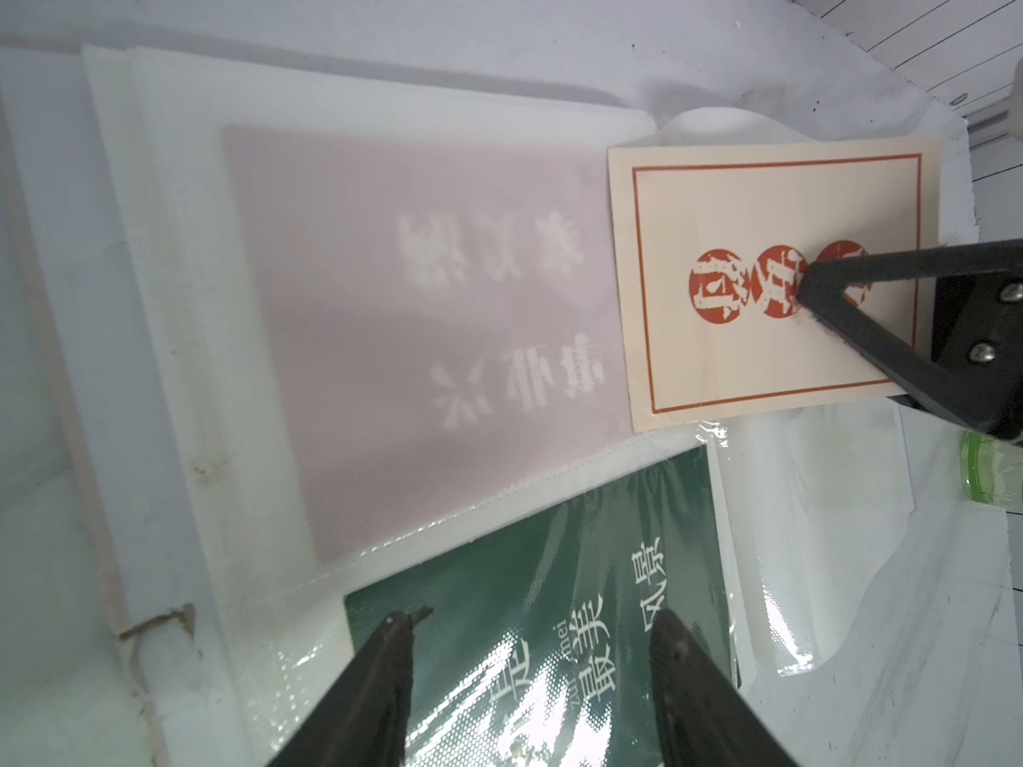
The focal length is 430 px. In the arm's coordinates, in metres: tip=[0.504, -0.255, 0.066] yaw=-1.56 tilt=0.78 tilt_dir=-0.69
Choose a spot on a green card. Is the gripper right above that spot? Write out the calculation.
Green card: pixel (546, 597)
Where the gripper would land: (450, 579)
Error right in the image ~ 0.034 m
Error up in the image ~ -0.011 m
Image right, in the arm's axes = (cos(yaw), sin(yaw)) = (cos(-1.56), sin(-1.56)) = (0.011, -1.000)
Image up, in the arm's axes = (-sin(yaw), cos(yaw)) = (1.000, 0.011)
Move = error right * image right + error up * image up = 0.034 * (0.011, -1.000) + (-0.011) * (1.000, 0.011) = (-0.011, -0.034) m
New position = tip + move = (0.504, -0.255) + (-0.011, -0.034) = (0.493, -0.289) m
Length of the move = sqrt((-0.011)**2 + (-0.034)**2) = 0.036 m
Lined up (within 0.02 m)? 0.036 >= 0.02, so no
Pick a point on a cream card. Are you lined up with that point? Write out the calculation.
Cream card: pixel (725, 216)
Where the gripper would land: (450, 579)
Error right in the image ~ 0.107 m
Error up in the image ~ 0.120 m
Image right, in the arm's axes = (cos(yaw), sin(yaw)) = (cos(-1.56), sin(-1.56)) = (0.011, -1.000)
Image up, in the arm's axes = (-sin(yaw), cos(yaw)) = (1.000, 0.011)
Move = error right * image right + error up * image up = 0.107 * (0.011, -1.000) + 0.120 * (1.000, 0.011) = (0.121, -0.106) m
New position = tip + move = (0.504, -0.255) + (0.121, -0.106) = (0.625, -0.361) m
Length of the move = sqrt(0.121**2 + (-0.106)**2) = 0.161 m
Lined up (within 0.02 m)? 0.161 >= 0.02, so no
